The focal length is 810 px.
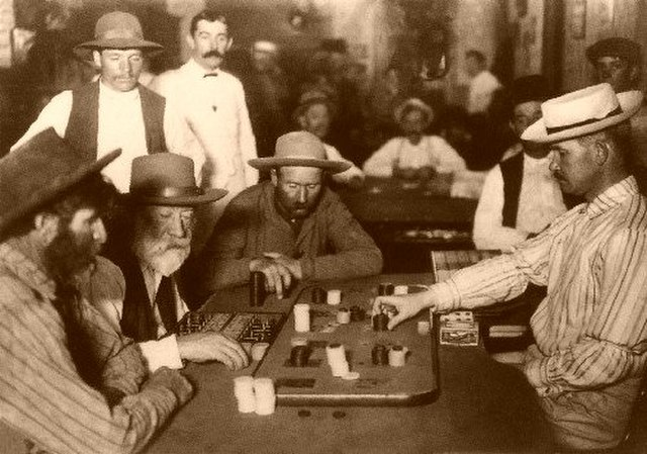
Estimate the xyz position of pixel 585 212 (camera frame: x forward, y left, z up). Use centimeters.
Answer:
(232, -75, 4)

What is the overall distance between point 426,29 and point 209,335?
133 inches

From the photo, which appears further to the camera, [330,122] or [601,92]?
[330,122]

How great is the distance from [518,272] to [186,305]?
119 centimetres

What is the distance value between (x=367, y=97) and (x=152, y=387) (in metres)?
3.65

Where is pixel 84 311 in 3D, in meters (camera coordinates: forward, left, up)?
(2.07, 0.61, -0.22)

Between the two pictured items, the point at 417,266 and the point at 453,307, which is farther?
the point at 417,266

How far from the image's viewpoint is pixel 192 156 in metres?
4.27

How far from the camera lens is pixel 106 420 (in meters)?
1.62

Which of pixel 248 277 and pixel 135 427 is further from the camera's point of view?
pixel 248 277

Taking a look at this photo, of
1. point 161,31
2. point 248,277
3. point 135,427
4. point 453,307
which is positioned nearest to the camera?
point 135,427

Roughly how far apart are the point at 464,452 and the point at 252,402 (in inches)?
20.9

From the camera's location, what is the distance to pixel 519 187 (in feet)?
13.4

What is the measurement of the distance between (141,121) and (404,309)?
193 cm

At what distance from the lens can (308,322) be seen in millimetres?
2439

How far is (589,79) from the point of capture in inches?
176

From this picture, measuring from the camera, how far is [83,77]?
171 inches

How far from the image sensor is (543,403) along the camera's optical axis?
87.8 inches

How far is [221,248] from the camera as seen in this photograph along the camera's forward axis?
3309mm

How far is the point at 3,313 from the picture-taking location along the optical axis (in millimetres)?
1567

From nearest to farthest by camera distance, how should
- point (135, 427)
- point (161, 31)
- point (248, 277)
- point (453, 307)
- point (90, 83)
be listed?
point (135, 427) → point (453, 307) → point (248, 277) → point (90, 83) → point (161, 31)

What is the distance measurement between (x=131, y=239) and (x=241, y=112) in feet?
7.31

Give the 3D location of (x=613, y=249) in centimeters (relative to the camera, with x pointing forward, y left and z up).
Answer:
(206, -73, -6)
